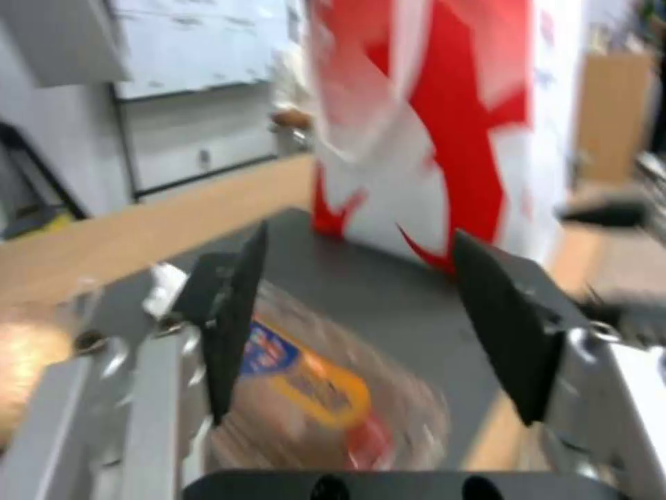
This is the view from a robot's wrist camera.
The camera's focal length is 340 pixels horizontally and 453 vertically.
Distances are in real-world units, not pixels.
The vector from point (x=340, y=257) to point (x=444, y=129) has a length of 18.4 centimeters.
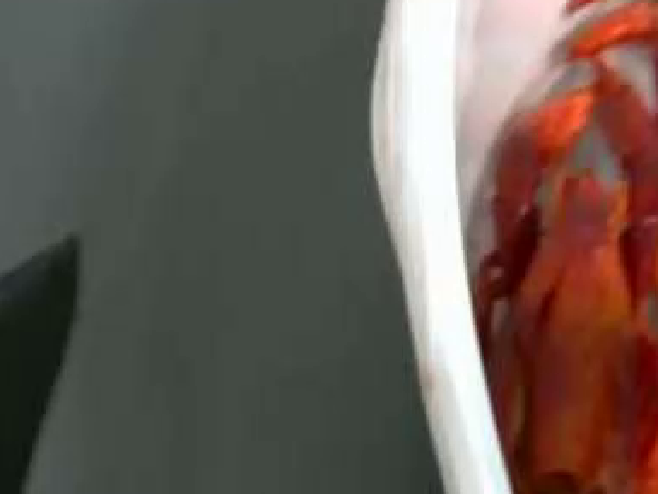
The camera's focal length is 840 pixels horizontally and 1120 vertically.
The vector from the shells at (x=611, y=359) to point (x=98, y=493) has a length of 9.5 centimeters.
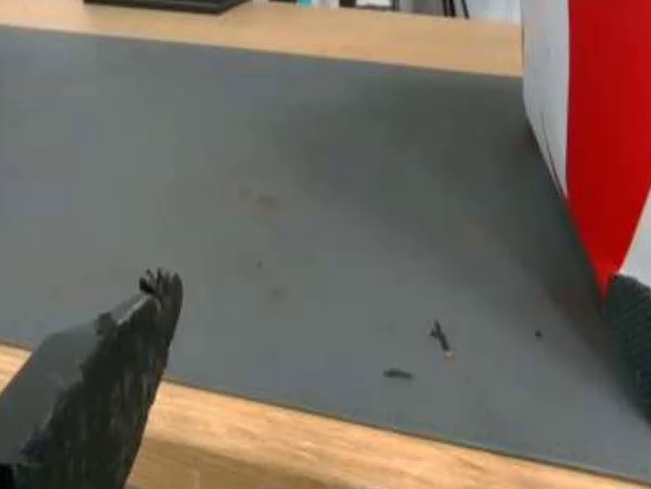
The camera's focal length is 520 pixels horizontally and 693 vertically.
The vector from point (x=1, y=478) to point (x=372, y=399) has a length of 13.6 centimeters.
